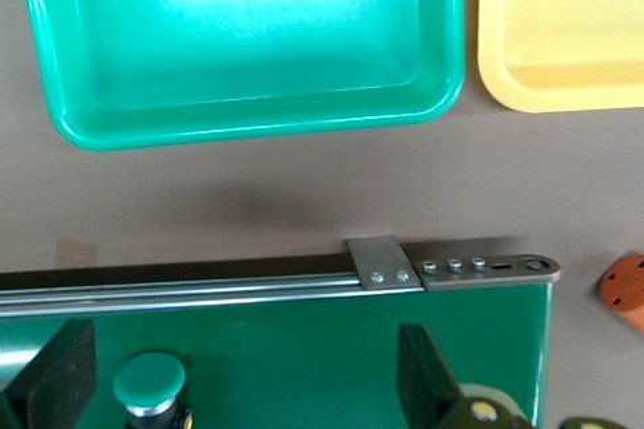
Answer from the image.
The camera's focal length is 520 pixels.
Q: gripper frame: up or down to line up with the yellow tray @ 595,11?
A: up
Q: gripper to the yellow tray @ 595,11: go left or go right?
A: right
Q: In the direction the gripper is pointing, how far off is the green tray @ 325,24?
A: 0.174 m
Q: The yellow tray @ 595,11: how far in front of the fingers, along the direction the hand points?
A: 0.170 m
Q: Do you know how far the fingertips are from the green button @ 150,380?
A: 0.172 m
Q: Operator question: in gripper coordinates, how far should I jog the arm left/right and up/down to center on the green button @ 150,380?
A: left 0.067 m, down 0.092 m
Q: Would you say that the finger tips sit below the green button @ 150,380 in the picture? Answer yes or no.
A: no
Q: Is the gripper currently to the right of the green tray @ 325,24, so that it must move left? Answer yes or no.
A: no
